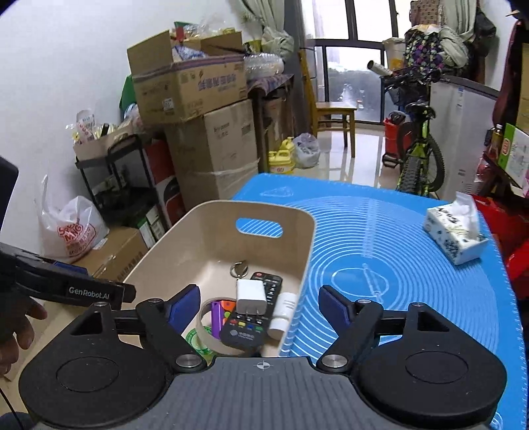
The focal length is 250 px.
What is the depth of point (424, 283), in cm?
35.5
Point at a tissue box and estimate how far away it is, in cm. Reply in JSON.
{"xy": [445, 227], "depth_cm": 38.7}
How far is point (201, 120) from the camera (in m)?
0.87
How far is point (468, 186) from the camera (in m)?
1.09
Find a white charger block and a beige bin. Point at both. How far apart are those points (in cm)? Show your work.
White charger block: pixel (250, 290), depth ≈ 30.1 cm
Beige bin: pixel (199, 251), depth ≈ 41.2 cm
Difference in the image plane ≈ 10.2 cm
Depth difference = 41.2 - 30.1 = 11.1 cm
Distance = sqrt(difference in the image plane^2 + depth difference^2) = sqrt(10.2^2 + 11.1^2) = 15.1 cm
